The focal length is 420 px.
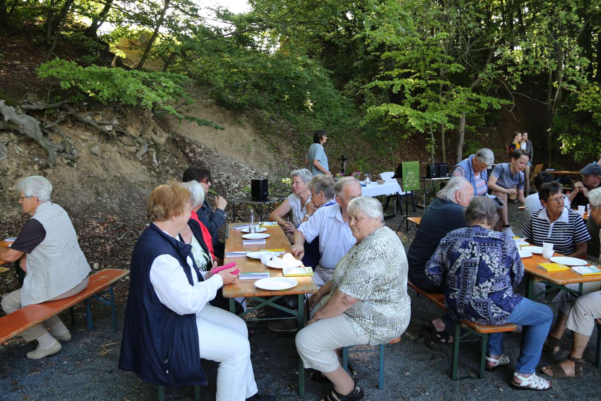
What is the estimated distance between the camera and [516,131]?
13228mm

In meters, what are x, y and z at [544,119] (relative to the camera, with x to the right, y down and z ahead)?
(7.78, -2.57, 13.37)

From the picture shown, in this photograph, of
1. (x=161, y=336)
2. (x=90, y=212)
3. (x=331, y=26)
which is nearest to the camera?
(x=161, y=336)

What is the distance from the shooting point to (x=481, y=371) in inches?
117

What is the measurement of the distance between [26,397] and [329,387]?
1.98 m

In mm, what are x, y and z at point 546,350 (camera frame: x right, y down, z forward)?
(1922, 1171, 3311)

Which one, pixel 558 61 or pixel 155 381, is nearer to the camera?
pixel 155 381

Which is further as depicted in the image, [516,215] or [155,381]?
[516,215]

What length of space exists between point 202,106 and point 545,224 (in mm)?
8202

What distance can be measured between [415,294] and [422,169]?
8.75 meters

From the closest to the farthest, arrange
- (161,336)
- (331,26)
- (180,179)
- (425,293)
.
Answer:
(161,336) → (425,293) → (180,179) → (331,26)

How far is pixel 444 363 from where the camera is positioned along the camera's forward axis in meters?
3.19

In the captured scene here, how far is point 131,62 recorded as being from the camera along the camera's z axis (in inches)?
382

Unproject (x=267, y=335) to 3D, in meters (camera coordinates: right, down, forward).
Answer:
(-0.29, 1.16, 3.65)

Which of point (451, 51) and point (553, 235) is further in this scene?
point (451, 51)

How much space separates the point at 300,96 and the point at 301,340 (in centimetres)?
827

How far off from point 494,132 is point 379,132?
398 centimetres

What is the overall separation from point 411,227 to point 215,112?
5499mm

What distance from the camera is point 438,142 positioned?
13564 millimetres

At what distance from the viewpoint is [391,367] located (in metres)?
3.15

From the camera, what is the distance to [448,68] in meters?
10.1

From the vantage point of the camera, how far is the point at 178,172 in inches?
322

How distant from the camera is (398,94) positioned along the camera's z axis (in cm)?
1346
